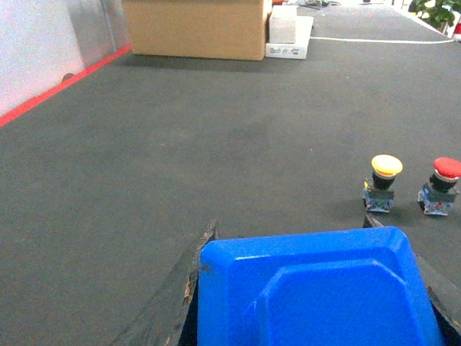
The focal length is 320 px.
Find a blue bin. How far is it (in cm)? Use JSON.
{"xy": [348, 288], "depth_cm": 6.3}
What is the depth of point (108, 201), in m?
0.482
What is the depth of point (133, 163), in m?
0.567
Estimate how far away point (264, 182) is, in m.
0.520
